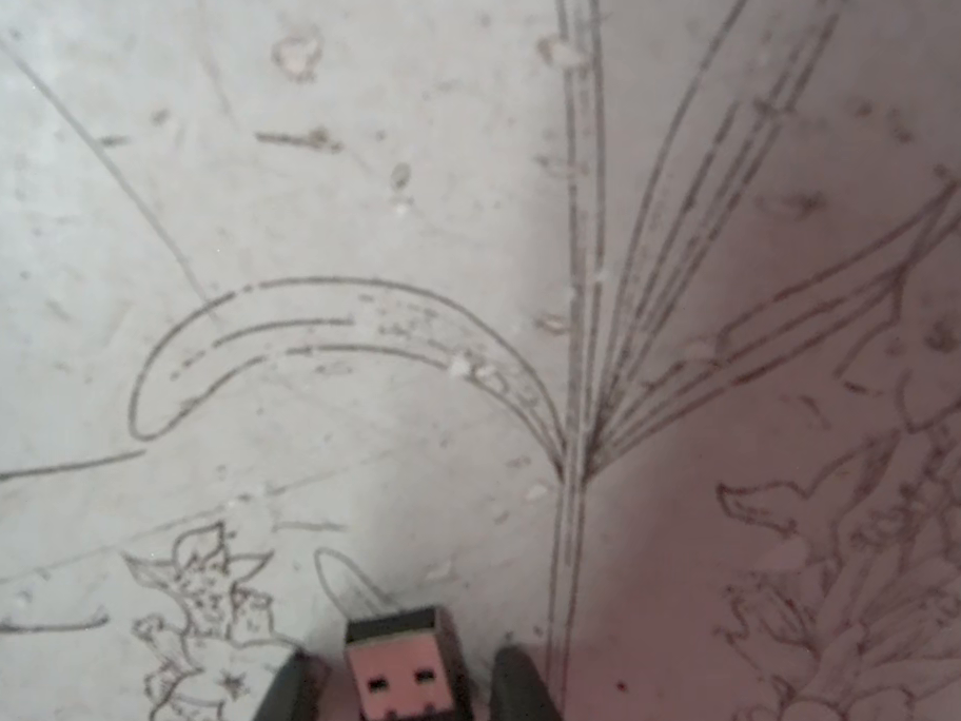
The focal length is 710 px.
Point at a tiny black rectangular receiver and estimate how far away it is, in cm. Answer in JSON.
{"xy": [409, 673], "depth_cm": 9.0}
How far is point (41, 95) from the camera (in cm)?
6.6
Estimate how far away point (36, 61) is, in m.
0.064
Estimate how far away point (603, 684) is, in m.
0.097
